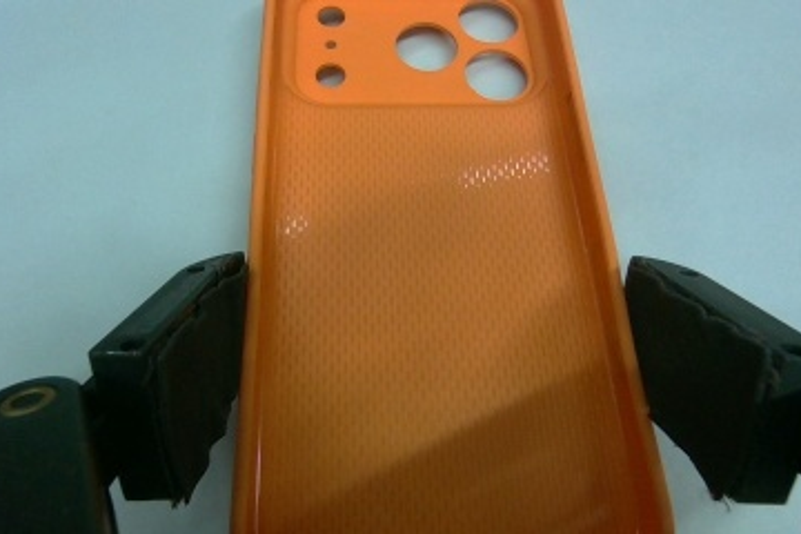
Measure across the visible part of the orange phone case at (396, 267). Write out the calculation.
True size ~ 6.6 cm
Opposite edges: (252, 267), (617, 267)
Size in the image = 617 - 252 = 365 px
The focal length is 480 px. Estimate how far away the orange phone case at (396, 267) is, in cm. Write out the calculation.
Distance = focal length * true size / size in the image = 480 * 6.6 / 365 = 8.7 cm
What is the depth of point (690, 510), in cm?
8.3
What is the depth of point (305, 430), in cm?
8.0
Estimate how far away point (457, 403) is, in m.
0.08
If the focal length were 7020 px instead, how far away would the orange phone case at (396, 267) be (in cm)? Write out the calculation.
Distance = focal length * true size / size in the image = 7020 * 6.6 / 365 = 126.9 cm
